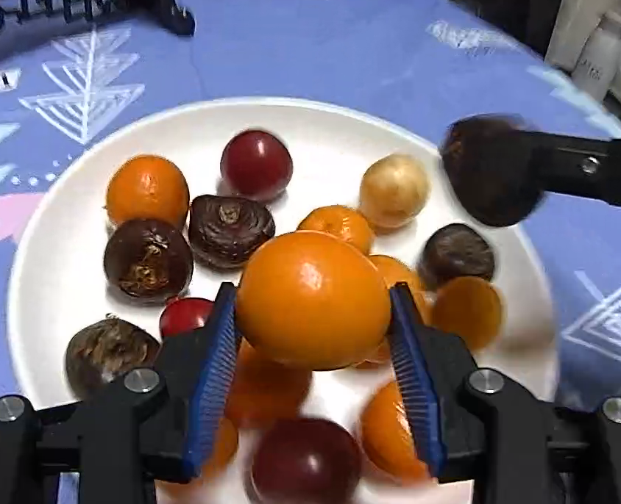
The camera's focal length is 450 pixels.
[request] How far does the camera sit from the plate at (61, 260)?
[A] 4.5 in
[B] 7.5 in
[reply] B
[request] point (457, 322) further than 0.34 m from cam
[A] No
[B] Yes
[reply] A
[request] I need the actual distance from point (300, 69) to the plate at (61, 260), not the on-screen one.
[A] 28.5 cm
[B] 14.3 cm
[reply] A
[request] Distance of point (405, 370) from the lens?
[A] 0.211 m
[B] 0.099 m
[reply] B
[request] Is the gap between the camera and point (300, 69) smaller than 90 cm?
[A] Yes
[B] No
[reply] A
